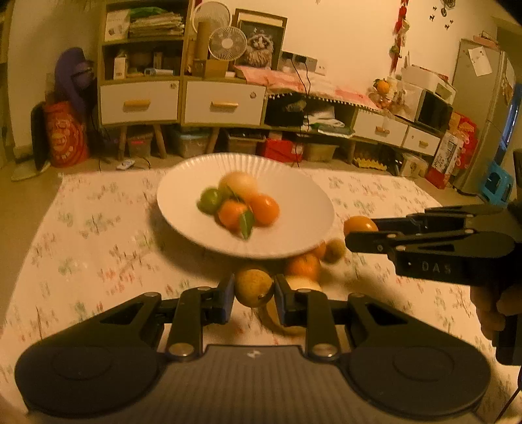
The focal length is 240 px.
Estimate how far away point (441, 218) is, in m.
0.17
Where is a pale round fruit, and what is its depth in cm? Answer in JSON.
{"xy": [240, 184], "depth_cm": 28.7}
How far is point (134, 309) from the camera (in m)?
0.08
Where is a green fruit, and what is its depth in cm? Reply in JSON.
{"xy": [210, 199], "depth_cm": 27.5}
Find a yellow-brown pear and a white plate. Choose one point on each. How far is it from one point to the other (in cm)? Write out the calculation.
Yellow-brown pear: pixel (253, 287), depth ≈ 14.7 cm
White plate: pixel (183, 202), depth ≈ 27.6 cm
Difference across the image ≈ 10.4 cm
Depth difference = 27.6 - 14.7 = 12.9 cm
Straight-line distance = √(difference across the image² + depth difference²) = √(10.4² + 12.9²) = 16.6 cm
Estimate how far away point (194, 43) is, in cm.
89.6
